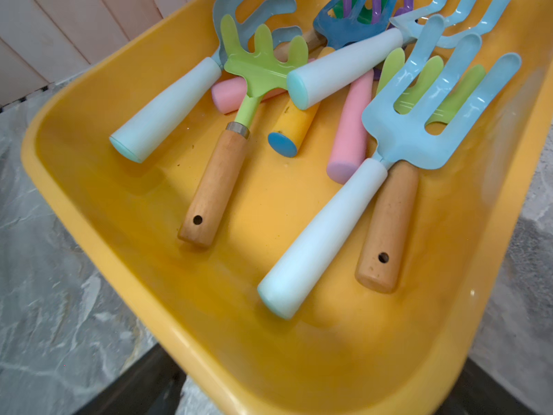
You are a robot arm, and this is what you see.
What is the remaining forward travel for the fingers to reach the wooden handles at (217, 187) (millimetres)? 75 millimetres
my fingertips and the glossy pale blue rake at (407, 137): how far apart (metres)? 0.118 metres
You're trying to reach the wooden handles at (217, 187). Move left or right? Left
